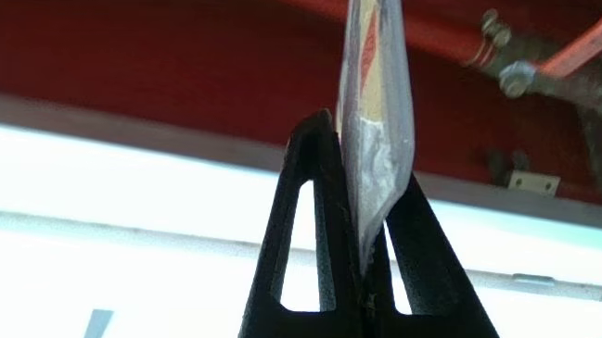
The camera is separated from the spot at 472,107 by 46.1 cm.
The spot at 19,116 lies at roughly 30.7 cm from the camera.
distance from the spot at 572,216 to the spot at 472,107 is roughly 10.6 cm
